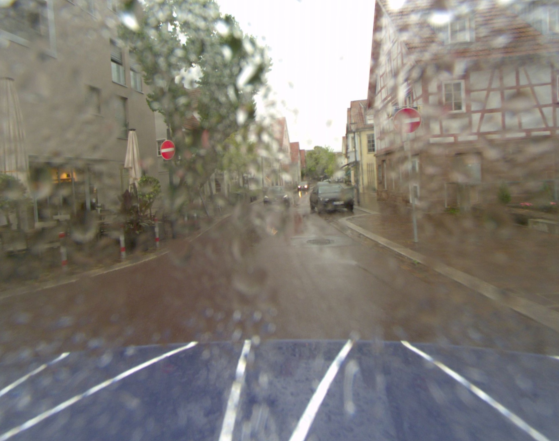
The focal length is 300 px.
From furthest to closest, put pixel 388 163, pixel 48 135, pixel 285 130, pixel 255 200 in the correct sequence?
pixel 285 130, pixel 255 200, pixel 388 163, pixel 48 135

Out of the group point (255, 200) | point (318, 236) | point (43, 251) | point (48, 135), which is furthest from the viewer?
point (255, 200)

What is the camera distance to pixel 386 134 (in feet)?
57.2

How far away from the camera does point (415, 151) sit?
43.7ft

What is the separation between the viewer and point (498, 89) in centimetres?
1176

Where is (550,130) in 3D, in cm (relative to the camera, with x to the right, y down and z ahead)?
(985, -337, 1199)

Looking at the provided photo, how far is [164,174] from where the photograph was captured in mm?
23859

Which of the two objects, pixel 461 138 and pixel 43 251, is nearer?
pixel 43 251

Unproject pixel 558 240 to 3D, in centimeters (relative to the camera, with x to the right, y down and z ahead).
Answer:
(595, 38, 734)

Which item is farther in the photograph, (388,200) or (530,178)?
(388,200)

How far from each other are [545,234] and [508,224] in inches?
69.9

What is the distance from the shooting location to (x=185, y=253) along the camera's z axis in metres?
7.90

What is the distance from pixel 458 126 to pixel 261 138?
1475 inches

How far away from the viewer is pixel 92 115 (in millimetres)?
13243

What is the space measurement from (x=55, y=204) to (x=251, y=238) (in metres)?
11.3

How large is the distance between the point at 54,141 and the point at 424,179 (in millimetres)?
15045

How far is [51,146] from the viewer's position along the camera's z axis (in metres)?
11.2

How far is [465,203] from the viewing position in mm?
12496

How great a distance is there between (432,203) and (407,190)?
2701 millimetres

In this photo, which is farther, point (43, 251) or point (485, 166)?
point (485, 166)

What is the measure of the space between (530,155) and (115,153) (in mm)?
17905

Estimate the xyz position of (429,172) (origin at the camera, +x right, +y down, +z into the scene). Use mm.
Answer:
(5666, -1914, 12204)

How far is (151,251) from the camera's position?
7.94m
